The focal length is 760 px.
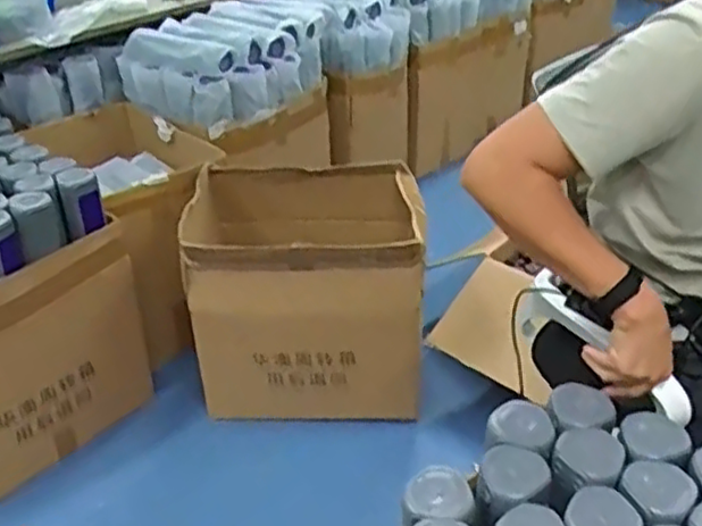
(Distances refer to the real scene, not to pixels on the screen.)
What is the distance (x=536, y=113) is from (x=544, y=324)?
20.82 inches

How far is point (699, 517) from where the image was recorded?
2.674 feet

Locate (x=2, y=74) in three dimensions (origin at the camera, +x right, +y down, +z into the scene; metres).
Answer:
(-0.776, -0.420, 1.697)

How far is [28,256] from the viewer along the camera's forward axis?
144.8cm

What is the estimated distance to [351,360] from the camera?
1.624 m

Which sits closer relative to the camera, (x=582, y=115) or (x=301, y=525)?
(x=582, y=115)

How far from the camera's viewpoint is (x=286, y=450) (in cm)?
170.5

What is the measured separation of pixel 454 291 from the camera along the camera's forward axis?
1.862 m

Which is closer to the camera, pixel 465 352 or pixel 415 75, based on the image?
pixel 465 352

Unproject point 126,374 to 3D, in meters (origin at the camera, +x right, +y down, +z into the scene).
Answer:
(-0.523, 0.259, 1.773)

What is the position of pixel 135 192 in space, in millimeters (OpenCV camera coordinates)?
(-454, -149, 1606)

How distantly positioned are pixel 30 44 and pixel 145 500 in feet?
3.348

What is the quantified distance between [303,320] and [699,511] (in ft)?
2.923

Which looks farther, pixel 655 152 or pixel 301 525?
pixel 301 525

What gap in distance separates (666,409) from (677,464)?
0.086m

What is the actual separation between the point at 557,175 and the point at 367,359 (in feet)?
2.651

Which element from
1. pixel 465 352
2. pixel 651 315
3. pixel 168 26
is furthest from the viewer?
pixel 168 26

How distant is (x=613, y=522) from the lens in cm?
80.4

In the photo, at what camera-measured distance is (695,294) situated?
1025 millimetres

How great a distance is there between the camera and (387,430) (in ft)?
5.700

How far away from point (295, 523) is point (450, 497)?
37.96 inches

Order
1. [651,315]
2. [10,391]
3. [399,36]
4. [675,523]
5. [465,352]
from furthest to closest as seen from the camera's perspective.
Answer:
[399,36] → [465,352] → [10,391] → [651,315] → [675,523]

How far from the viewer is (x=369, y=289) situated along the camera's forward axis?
4.967 ft
